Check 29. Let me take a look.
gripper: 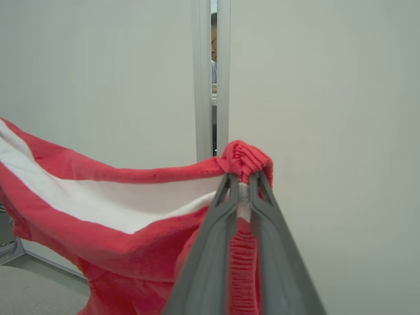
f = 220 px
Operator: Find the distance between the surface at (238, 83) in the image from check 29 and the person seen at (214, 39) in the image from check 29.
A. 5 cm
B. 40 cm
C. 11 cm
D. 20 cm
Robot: C.
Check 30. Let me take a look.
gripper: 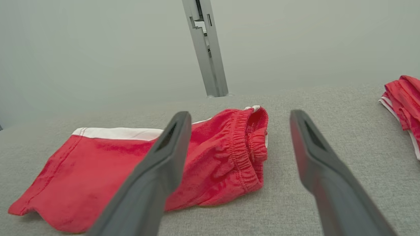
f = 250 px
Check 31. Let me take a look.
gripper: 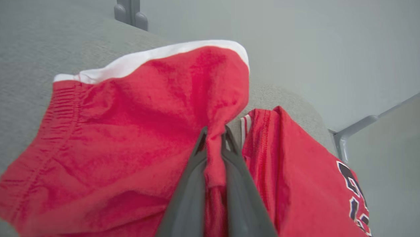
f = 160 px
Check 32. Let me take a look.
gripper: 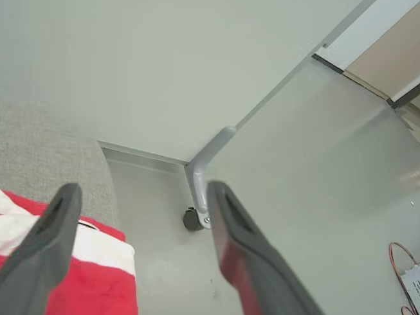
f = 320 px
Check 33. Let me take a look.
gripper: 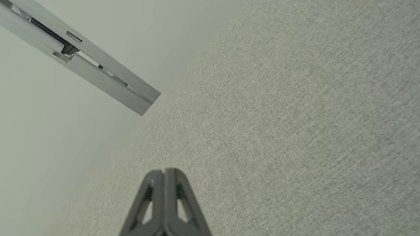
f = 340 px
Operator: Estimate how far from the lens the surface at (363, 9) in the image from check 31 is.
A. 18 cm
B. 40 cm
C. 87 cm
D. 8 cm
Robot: B.
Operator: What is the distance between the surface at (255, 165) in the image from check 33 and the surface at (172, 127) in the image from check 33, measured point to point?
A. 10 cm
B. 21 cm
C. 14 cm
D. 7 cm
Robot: C.
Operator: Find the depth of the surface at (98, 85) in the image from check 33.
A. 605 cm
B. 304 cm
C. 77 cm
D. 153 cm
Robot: C.
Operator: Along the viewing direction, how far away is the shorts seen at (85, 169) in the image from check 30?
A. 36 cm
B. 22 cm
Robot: A.
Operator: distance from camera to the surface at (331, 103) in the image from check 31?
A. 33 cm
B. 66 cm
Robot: B.
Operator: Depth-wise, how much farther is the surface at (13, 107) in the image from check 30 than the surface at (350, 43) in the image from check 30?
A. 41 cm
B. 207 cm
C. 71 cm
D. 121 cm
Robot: A.
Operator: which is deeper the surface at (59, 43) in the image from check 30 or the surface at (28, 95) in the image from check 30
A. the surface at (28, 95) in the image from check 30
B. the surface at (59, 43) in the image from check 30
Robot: A.
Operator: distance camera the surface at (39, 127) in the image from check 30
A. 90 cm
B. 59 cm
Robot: B.
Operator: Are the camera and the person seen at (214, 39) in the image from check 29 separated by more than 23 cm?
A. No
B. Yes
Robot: B.
